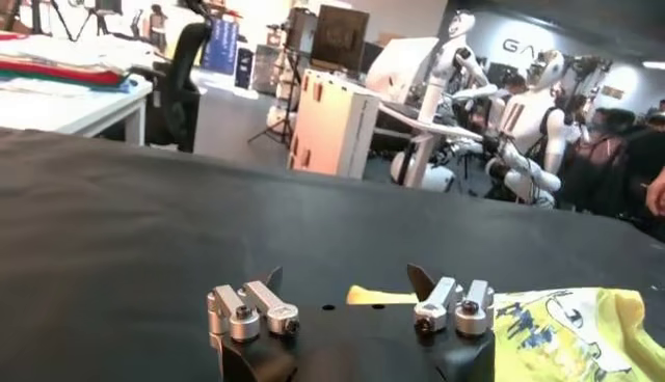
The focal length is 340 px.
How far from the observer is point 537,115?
1918mm

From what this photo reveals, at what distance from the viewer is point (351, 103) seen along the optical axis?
3.935 ft

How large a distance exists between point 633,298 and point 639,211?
9.881 ft

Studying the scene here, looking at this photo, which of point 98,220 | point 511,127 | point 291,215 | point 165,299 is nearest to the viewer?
point 165,299

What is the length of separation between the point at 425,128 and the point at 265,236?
3.872 ft

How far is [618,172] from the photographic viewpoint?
261.9 cm

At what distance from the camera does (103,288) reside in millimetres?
265

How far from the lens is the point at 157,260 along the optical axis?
308mm

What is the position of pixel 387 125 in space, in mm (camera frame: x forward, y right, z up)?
(4061, 641, 793)

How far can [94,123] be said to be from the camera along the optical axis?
0.661 metres

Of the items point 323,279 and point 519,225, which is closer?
point 323,279

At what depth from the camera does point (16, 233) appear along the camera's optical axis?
29.6 centimetres

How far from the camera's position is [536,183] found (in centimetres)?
181.3

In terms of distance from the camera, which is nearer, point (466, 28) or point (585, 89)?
point (585, 89)

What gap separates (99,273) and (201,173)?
23.2 centimetres

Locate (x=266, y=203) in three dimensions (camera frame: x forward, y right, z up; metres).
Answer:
(0.455, -0.089, -0.016)

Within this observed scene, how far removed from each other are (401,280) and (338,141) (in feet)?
3.154
